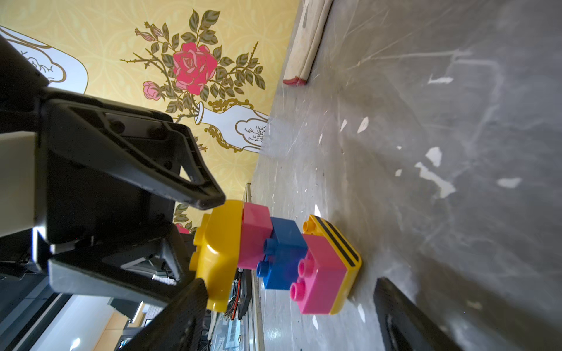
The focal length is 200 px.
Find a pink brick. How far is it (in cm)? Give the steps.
Pixel: (323, 269)
Endpoints: (298, 271), (342, 281)
Size in pixels = sqrt((342 - 298)**2 + (281 - 271)**2) = 45 px
Real size ~ 2.3 cm
Distance = focal length * real size / size in pixels = 200 * 2.3 / 45 = 10.2 cm
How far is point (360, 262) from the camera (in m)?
0.10
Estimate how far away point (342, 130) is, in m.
0.15
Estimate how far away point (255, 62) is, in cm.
54.5
